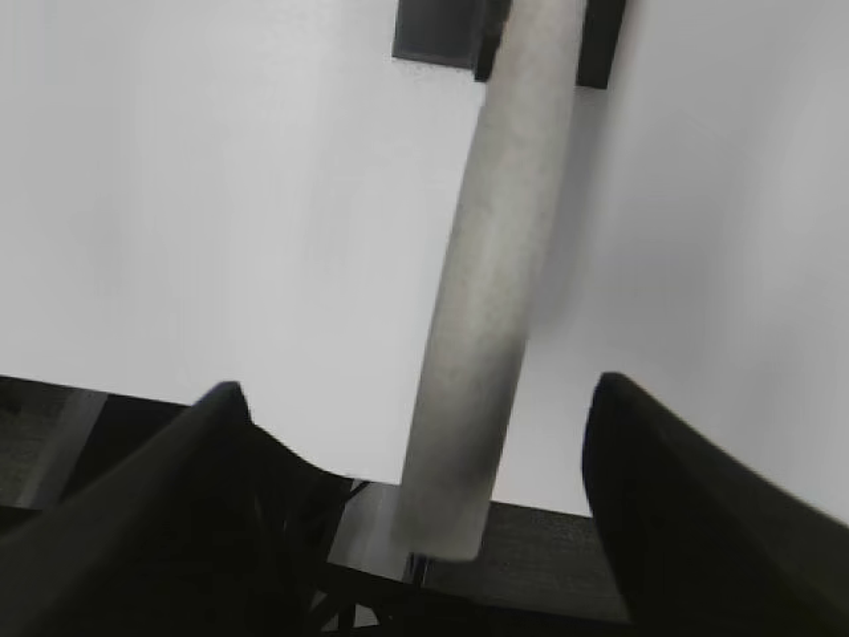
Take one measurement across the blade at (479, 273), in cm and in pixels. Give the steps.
Physical size ≈ 1.7 cm
Opposite edges: (443, 265), (533, 285)
Size in pixels = √((533 - 443)² + (285 - 265)²) = 92 px
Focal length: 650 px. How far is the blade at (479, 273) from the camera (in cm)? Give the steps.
Distance from the camera = focal length × physical size / size in pixels = 650 × 1.7 / 92 = 12.0 cm
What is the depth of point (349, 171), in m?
0.252
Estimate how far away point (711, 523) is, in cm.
7.5
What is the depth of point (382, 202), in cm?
25.6
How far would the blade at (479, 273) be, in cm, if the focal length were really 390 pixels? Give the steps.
Distance from the camera = focal length × physical size / size in pixels = 390 × 1.7 / 92 = 7.2 cm
